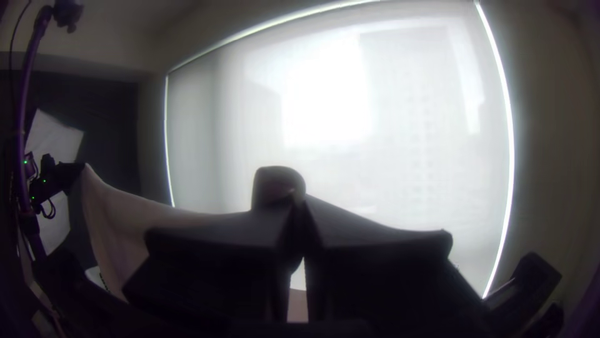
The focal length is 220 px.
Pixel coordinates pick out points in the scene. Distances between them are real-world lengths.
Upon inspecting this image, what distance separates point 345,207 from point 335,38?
69.5 cm

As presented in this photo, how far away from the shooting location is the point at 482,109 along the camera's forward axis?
59.6cm

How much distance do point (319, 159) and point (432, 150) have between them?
1.466 ft

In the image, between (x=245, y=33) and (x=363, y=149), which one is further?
(x=245, y=33)

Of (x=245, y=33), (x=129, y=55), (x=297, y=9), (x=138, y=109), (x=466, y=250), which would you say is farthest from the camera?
(x=138, y=109)

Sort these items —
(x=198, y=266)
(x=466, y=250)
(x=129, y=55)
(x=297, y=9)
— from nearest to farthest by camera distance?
(x=198, y=266) → (x=466, y=250) → (x=297, y=9) → (x=129, y=55)

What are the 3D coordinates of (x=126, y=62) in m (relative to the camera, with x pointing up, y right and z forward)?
(0.605, -1.305, 1.130)

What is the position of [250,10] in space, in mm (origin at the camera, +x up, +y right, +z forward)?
(716, -270, 975)

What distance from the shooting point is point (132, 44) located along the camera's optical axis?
1.12 metres

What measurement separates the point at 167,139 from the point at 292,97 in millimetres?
957

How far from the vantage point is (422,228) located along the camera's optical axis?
69.5cm

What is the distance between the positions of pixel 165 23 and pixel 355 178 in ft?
5.30

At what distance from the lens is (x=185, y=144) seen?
3.848 ft

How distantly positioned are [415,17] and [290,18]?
562 millimetres

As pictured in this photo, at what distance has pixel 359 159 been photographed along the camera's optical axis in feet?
2.61

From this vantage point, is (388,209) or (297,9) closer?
(388,209)

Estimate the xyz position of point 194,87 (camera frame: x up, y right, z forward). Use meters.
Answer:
(0.334, -0.629, 1.139)

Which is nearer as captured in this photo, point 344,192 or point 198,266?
point 198,266

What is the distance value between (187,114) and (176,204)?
0.61 metres

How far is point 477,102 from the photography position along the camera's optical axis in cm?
60.3

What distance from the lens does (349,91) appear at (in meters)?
0.81

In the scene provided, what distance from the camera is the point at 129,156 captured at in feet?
4.70

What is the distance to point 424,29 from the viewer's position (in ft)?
2.20
